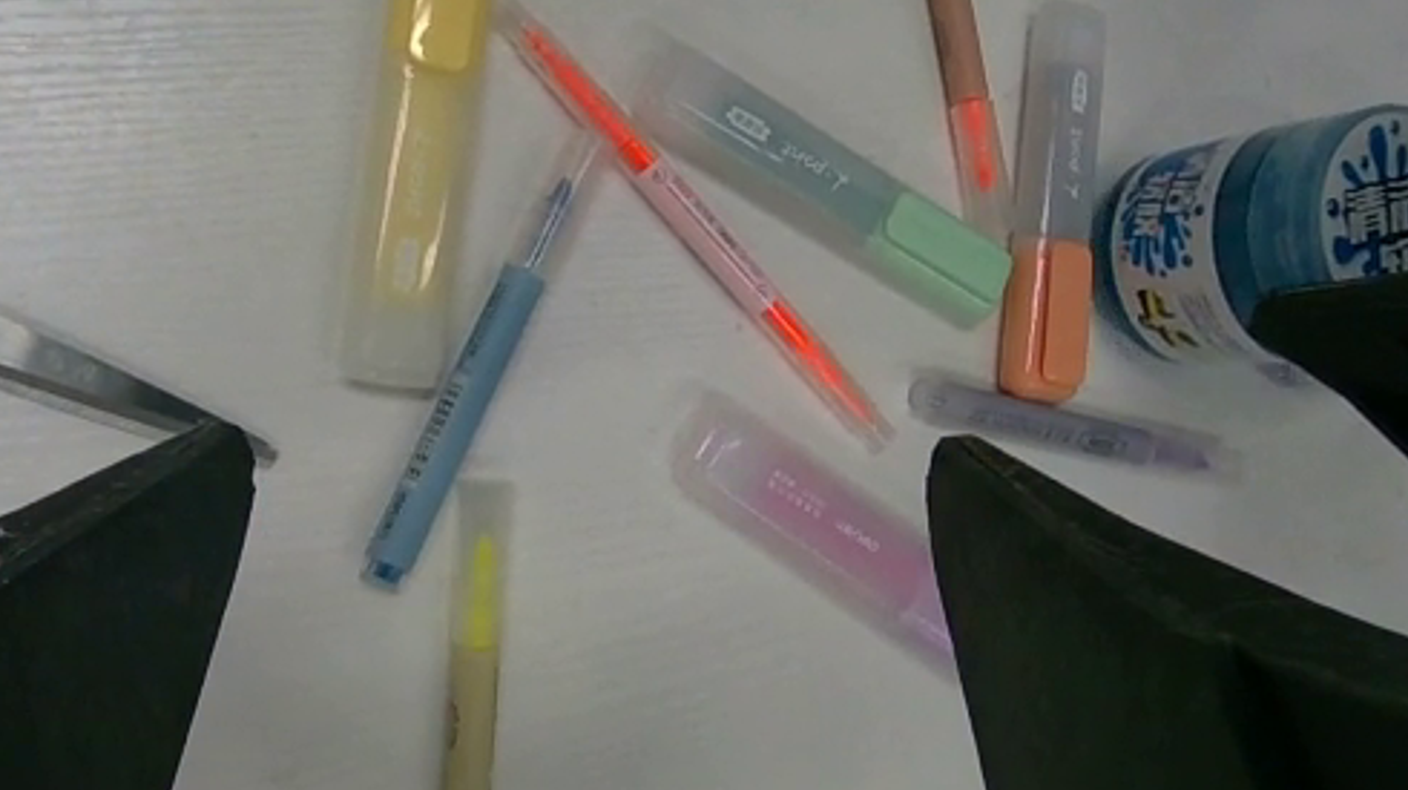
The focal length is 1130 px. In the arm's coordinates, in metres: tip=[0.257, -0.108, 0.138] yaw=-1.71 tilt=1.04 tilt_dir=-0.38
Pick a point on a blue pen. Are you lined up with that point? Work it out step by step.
Blue pen: at (472, 380)
Spot straight below the gripper: (407, 448)
Error right in the picture ~ 0.014 m
Error up in the picture ~ 0.016 m
Picture right, in the arm's axes = (cos(yaw), sin(yaw)) = (cos(-1.71), sin(-1.71)) = (-0.139, -0.990)
Picture up, in the arm's axes = (-sin(yaw), cos(yaw)) = (0.990, -0.139)
Move = error right * picture right + error up * picture up = 0.014 * (-0.139, -0.990) + 0.016 * (0.990, -0.139) = (0.014, -0.016) m
Target = tip + move = (0.257, -0.108) + (0.014, -0.016) = (0.271, -0.124) m
Length of the move = sqrt(0.014**2 + (-0.016)**2) = 0.021 m
Lined up (within 0.02 m)? 0.021 >= 0.02, so no
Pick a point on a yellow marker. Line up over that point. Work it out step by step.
Yellow marker: at (395, 337)
Spot straight below the gripper: (407, 448)
Error right in the picture ~ -0.003 m
Error up in the picture ~ 0.025 m
Picture right, in the arm's axes = (cos(yaw), sin(yaw)) = (cos(-1.71), sin(-1.71)) = (-0.139, -0.990)
Picture up, in the arm's axes = (-sin(yaw), cos(yaw)) = (0.990, -0.139)
Move = error right * picture right + error up * picture up = -0.003 * (-0.139, -0.990) + 0.025 * (0.990, -0.139) = (0.025, -0.001) m
Target = tip + move = (0.257, -0.108) + (0.025, -0.001) = (0.282, -0.109) m
Length of the move = sqrt(0.025**2 + (-0.001)**2) = 0.025 m
Lined up before moving (within 0.02 m)? 0.025 >= 0.02, so no
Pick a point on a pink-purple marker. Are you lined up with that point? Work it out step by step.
Pink-purple marker: at (739, 466)
Spot straight below the gripper: (407, 448)
Error right in the picture ~ 0.083 m
Error up in the picture ~ -0.004 m
Picture right, in the arm's axes = (cos(yaw), sin(yaw)) = (cos(-1.71), sin(-1.71)) = (-0.139, -0.990)
Picture up, in the arm's axes = (-sin(yaw), cos(yaw)) = (0.990, -0.139)
Move = error right * picture right + error up * picture up = 0.083 * (-0.139, -0.990) + (-0.004) * (0.990, -0.139) = (-0.015, -0.082) m
Target = tip + move = (0.257, -0.108) + (-0.015, -0.082) = (0.242, -0.190) m
Length of the move = sqrt((-0.015)**2 + (-0.082)**2) = 0.083 m
Lined up (within 0.02 m)? 0.083 >= 0.02, so no
